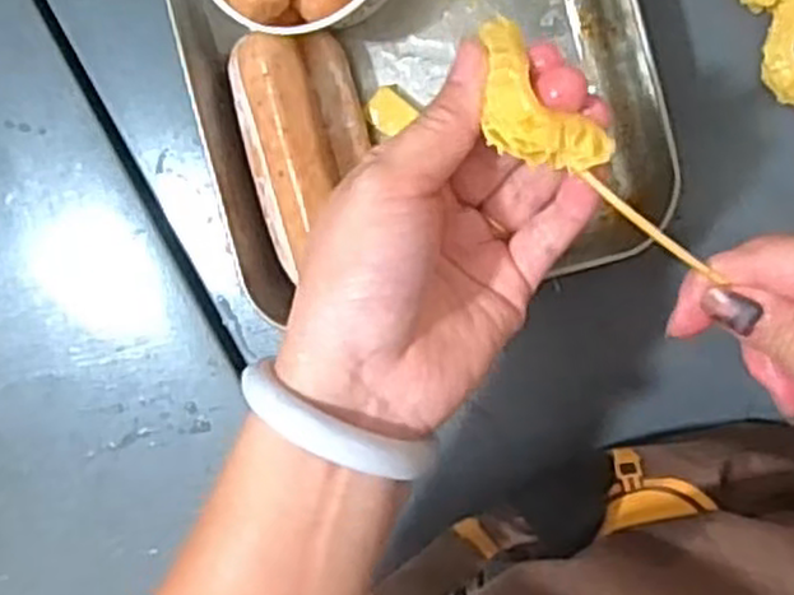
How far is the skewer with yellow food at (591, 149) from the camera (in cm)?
30.6
